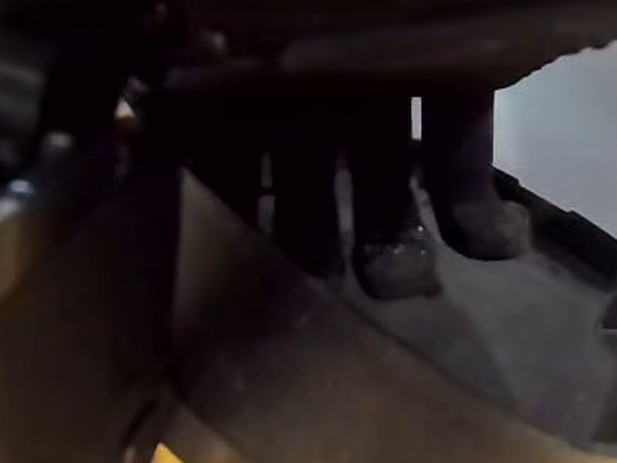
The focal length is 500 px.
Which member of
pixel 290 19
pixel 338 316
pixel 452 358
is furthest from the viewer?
pixel 452 358

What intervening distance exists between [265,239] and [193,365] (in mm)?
23

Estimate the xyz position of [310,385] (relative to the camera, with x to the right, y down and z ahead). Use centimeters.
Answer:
(0.0, 2.4, 7.7)

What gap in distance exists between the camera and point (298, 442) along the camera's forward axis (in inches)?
3.16

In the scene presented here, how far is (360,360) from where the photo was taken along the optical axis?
0.244 ft

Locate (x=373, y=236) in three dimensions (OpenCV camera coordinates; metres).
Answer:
(0.012, 0.001, 0.087)

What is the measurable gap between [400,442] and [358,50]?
58 mm

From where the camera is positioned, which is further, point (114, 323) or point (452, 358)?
point (452, 358)

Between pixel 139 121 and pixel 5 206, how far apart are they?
22 mm

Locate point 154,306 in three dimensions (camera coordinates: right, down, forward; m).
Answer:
(-0.021, 0.011, 0.070)

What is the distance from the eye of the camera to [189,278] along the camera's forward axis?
0.08m

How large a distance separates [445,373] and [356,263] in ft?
0.09

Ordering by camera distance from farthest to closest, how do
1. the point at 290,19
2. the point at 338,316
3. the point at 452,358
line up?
1. the point at 452,358
2. the point at 338,316
3. the point at 290,19

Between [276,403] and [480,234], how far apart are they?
54 mm

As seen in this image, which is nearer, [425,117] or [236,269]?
[236,269]

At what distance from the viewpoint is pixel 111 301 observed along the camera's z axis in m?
0.06

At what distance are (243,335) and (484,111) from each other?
0.06m

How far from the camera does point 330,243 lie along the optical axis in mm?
94

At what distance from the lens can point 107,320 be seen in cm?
6.2

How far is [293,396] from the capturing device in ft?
0.26

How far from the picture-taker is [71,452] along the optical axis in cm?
6.3

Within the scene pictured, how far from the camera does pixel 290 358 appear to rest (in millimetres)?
76
